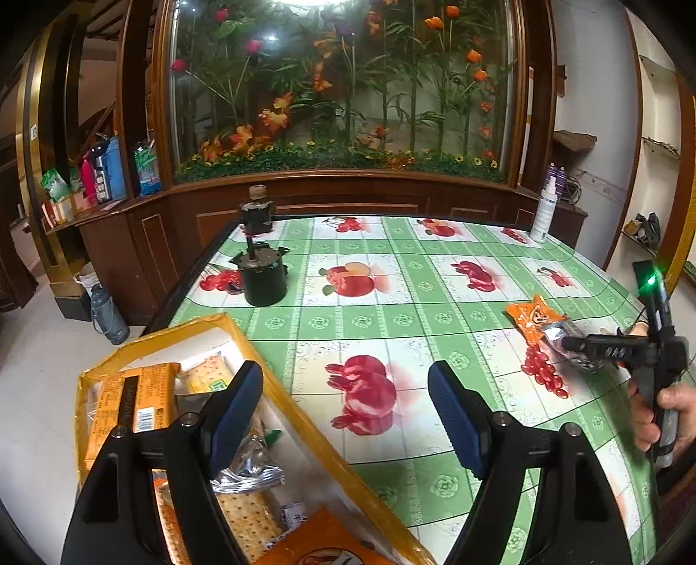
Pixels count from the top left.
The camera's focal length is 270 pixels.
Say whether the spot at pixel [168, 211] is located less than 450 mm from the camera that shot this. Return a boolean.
false
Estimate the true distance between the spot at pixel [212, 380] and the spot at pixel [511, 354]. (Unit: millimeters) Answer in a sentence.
Taking depth into account, the spot at pixel [212, 380] and the spot at pixel [511, 354] are 315 mm apart.
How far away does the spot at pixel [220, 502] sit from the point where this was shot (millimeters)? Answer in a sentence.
Along the camera's viewing axis, the spot at pixel [220, 502] is 121 mm out.
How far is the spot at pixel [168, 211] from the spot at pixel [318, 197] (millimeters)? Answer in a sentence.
The real-world distance between the spot at pixel [168, 211] and the spot at pixel [318, 197] is approximately 765 mm.
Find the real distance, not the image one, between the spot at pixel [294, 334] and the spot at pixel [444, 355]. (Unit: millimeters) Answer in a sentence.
From the spot at pixel [294, 334] to the spot at pixel [444, 355] it is 166 mm.
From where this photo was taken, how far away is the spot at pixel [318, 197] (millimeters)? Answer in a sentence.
The distance from the camera to the spot at pixel [318, 197] is 1166 mm.
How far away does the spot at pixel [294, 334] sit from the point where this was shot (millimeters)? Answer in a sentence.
Measured from the camera, the spot at pixel [294, 334] is 291 mm away.
